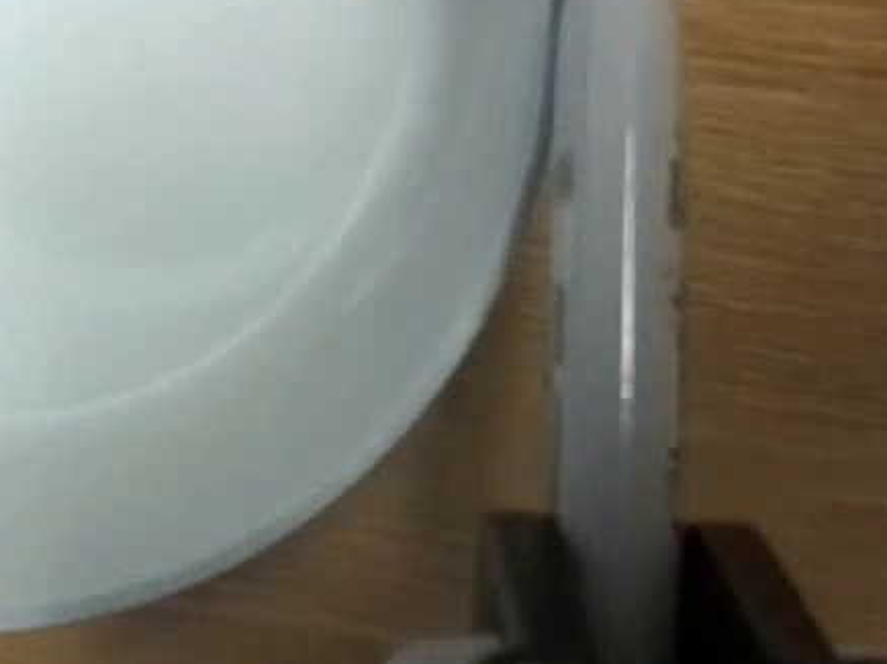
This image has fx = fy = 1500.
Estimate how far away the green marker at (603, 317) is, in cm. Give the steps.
True size ≈ 1.3 cm
Edge pixels: (558, 318), (678, 317)
Size in pixels = √((678 − 558)² + (318 − 317)²) = 120 px
Distance = focal length × true size ÷ size in pixels = 1500 × 1.3 ÷ 120 = 16.2 cm
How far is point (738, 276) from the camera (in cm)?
27.1
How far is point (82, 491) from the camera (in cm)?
24.1
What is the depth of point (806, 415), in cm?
28.3
